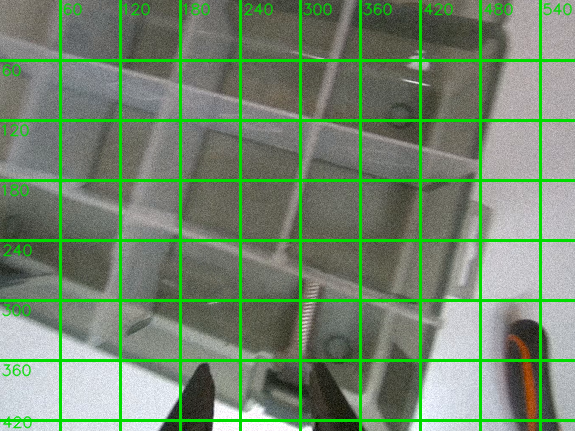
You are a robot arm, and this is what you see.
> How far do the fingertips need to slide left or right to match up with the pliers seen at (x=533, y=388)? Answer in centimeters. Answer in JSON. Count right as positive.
{"right_cm": 13.6}
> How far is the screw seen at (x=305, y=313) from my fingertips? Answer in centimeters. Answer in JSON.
{"result_cm": 7.0}
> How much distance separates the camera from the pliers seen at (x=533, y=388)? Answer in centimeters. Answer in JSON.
{"result_cm": 14.2}
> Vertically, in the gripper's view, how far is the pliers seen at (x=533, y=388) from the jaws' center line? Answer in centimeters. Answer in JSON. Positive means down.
{"down_cm": 4.8}
